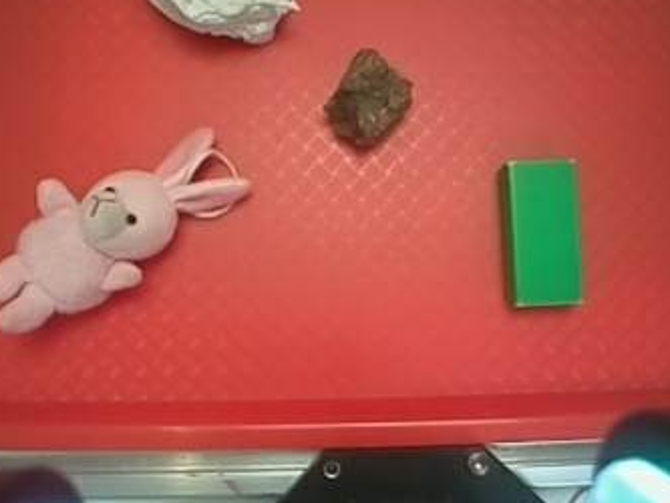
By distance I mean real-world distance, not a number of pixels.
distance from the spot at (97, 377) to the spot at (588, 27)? about 26.3 cm
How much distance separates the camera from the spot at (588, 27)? about 29.2 cm
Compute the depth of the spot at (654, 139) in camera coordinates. about 28.7 cm
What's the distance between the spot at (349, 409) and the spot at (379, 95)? about 12.8 cm
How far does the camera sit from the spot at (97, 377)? about 27.9 cm
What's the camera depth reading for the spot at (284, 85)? about 29.1 cm
